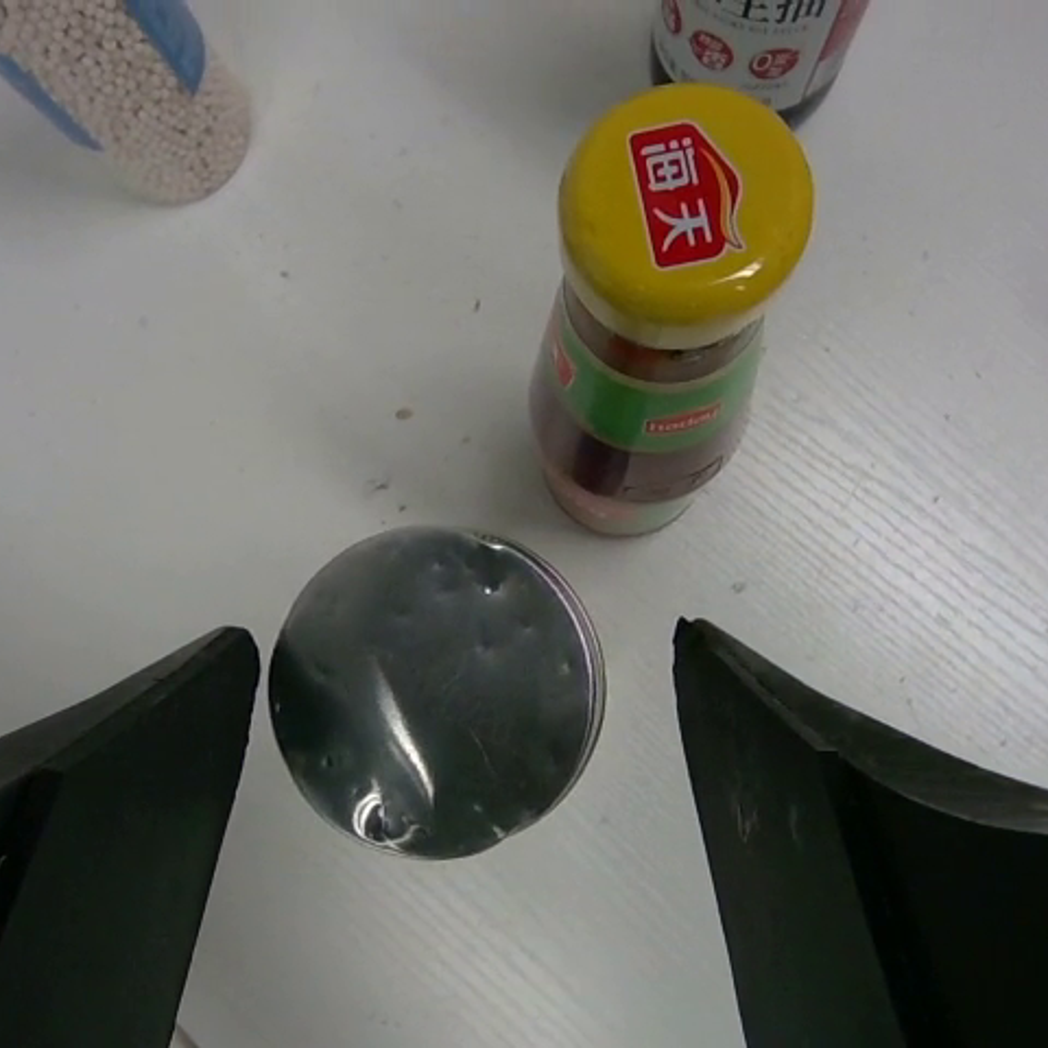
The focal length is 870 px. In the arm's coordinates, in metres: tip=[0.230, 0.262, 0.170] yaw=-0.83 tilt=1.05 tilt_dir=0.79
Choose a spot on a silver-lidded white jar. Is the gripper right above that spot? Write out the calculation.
Silver-lidded white jar: pixel (437, 691)
Spot straight below the gripper: (463, 641)
Gap right in the image ≈ -0.002 m
Gap up in the image ≈ -0.008 m
Image right, in the arm's axes = (cos(yaw), sin(yaw)) = (cos(-0.83), sin(-0.83)) = (0.675, -0.738)
Image up, in the arm's axes = (-sin(yaw), cos(yaw)) = (0.738, 0.675)
Move = gap right · image right + gap up · image up = -0.002 · (0.675, -0.738) + (-0.008) · (0.738, 0.675) = (-0.007, -0.004) m
Goal = tip + move = (0.230, 0.262) + (-0.007, -0.004) = (0.223, 0.258) m
Distance to move = √((-0.007)² + (-0.004)²) = 0.008 m
Lined up (within 0.02 m)? 0.008 < 0.02, so yes
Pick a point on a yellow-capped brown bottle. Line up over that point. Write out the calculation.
Yellow-capped brown bottle: pixel (682, 306)
Spot straight below the gripper: (463, 641)
Gap right in the image ≈ 0.034 m
Gap up in the image ≈ 0.039 m
Image right, in the arm's axes = (cos(yaw), sin(yaw)) = (cos(-0.83), sin(-0.83)) = (0.675, -0.738)
Image up, in the arm's axes = (-sin(yaw), cos(yaw)) = (0.738, 0.675)
Move = gap right · image right + gap up · image up = 0.034 · (0.675, -0.738) + 0.039 · (0.738, 0.675) = (0.052, 0.001) m
Goal = tip + move = (0.230, 0.262) + (0.052, 0.001) = (0.282, 0.263) m
Distance to move = √(0.052² + 0.001²) = 0.052 m
Lined up to begin with (within 0.02 m)? 0.052 ≥ 0.02, so no
